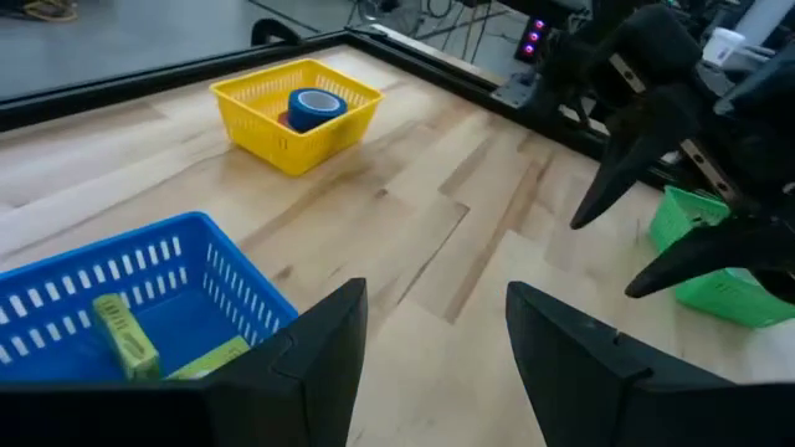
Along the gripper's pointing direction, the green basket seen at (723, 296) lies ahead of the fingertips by 0.264 m.
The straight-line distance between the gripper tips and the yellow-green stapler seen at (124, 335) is 0.202 m.
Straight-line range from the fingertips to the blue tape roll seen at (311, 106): 0.369 m.
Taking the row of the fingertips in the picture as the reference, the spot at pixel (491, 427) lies below it.
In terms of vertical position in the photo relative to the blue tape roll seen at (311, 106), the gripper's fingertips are further down.
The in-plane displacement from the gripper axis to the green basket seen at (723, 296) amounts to 0.319 m right and 0.149 m down.
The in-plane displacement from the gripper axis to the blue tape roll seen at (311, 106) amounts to 0.108 m left and 0.031 m up.
